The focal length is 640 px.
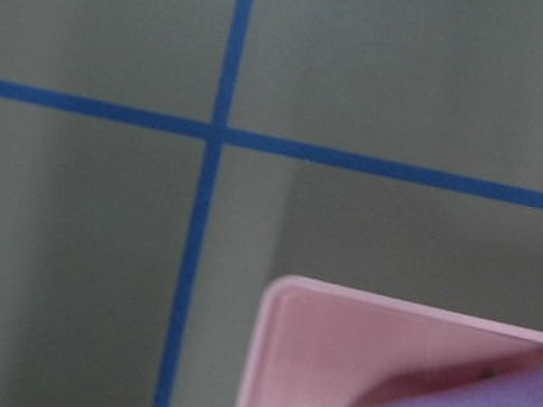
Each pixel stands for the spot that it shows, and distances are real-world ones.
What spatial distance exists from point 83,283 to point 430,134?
0.751 ft

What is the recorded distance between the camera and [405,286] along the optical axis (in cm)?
38.3

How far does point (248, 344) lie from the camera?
1.251 ft

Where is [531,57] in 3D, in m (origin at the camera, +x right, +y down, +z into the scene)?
(0.158, -0.089, 0.393)

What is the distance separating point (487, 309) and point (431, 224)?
0.201 ft

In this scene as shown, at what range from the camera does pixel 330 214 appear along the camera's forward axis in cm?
38.7

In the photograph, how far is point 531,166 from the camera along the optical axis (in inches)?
15.26

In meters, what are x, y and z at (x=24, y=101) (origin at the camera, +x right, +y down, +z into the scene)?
(-0.151, -0.062, 0.395)

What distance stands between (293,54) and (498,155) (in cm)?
13.8

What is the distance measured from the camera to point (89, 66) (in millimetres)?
396

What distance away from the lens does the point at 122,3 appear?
0.398 m

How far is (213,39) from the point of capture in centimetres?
39.6

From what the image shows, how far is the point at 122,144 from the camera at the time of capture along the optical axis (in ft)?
1.285

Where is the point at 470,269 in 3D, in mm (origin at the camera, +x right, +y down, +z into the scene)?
(120, 40, 383)

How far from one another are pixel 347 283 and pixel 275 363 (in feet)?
0.211

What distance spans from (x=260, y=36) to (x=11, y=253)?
0.659 feet

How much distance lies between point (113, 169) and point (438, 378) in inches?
9.14

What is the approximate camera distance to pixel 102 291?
385 mm
